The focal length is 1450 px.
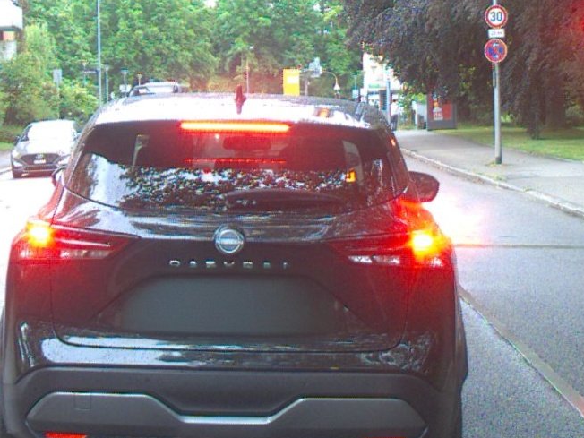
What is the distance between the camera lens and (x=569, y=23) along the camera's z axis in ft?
171

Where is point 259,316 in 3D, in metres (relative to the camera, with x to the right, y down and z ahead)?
(-0.11, 0.33, 5.17)

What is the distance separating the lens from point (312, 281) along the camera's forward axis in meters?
5.15

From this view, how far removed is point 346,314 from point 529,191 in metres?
23.5

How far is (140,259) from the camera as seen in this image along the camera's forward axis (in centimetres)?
511

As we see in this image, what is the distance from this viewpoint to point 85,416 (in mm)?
5220

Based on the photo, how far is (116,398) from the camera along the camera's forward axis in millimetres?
5092

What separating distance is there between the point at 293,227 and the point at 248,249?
0.19 meters

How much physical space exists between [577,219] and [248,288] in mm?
17327

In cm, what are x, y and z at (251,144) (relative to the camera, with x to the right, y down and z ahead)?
(-15, -25, 514)

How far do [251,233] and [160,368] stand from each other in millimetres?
548

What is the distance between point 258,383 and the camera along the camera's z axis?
5099 mm

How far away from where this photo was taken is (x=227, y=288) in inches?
203

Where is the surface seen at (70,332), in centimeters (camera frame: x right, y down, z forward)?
(-79, 38, 520)

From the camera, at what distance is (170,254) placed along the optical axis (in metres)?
5.16

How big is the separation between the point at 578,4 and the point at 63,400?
4862 cm

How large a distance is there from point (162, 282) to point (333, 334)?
2.08 ft

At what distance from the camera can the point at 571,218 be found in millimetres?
21998
